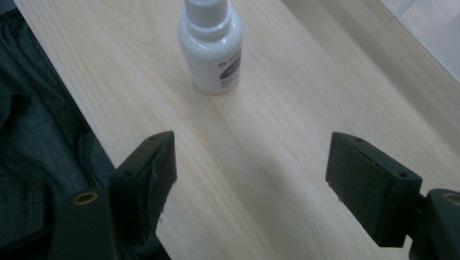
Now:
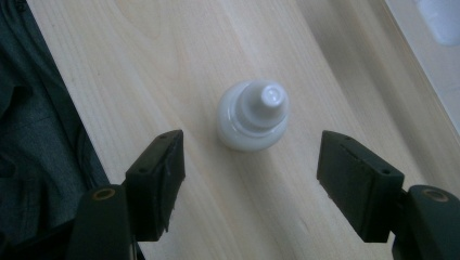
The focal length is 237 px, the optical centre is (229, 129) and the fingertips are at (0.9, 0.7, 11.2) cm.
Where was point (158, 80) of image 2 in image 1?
[135, 47]
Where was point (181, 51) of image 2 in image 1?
[152, 19]
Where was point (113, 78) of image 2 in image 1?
[94, 52]
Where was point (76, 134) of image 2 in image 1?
[75, 138]
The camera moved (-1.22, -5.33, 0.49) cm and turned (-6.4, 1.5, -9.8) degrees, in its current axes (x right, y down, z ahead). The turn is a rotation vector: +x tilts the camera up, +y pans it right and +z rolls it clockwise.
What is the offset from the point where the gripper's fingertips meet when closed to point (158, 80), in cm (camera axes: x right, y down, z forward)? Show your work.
Match in image 1: (135, 47)
Lens distortion: small
With the camera's turn undone = (135, 47) rotated by (6.4, -1.5, 9.8) degrees = (141, -2)
Shift in y = -2 - 80 = -82 px
Pixels from centre = -2 - 129 = -131 px
Depth = (focal length × move down - pixels from centre × move ahead) / shift = (237 × (-5.33) - (-131) × 0.49) / (-82) = (-1263.21 - (-64.19)) / (-82) = -1199.02 / (-82) = 14.6 cm
Right of the camera = (x - centre x) × depth / focal length = (158 - 229) × 14.6 / 237 = -4.4 cm
Down from the camera = (y - centre y) × depth / focal length = (80 - 129) × 14.6 / 237 = -3.0 cm
From the fingertips = (right, down, depth) - fingertips = (-4.4, -3.0, 14.6) - (0.9, 0.7, 11.2) = (-5.3, -3.7, 3.4) cm
Between the fingers? no
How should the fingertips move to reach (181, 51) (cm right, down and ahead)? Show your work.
Match in image 1: (152, 19)
Lens distortion: small
With the camera's turn undone = (152, 19) rotated by (6.4, -1.5, 9.8) degrees = (164, -29)
Shift in y = -29 - 51 = -80 px
Pixels from centre = -29 - 129 = -158 px
Depth = (focal length × move down - pixels from centre × move ahead) / shift = (237 × (-5.33) - (-158) × 0.49) / (-80) = (-1263.21 - (-77.42)) / (-80) = -1185.79 / (-80) = 14.8 cm
Right of the camera = (x - centre x) × depth / focal length = (181 - 229) × 14.8 / 237 = -3.0 cm
Down from the camera = (y - centre y) × depth / focal length = (51 - 129) × 14.8 / 237 = -4.9 cm
From the fingertips = (right, down, depth) - fingertips = (-3.0, -4.9, 14.8) - (0.9, 0.7, 11.2) = (-3.9, -5.6, 3.6) cm
Between the fingers? no
